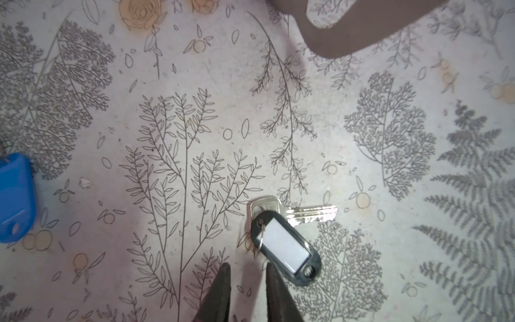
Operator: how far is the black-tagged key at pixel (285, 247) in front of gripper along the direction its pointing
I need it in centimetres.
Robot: 1.2 cm
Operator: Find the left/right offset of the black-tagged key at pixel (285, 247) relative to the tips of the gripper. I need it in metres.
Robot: 0.021 m right
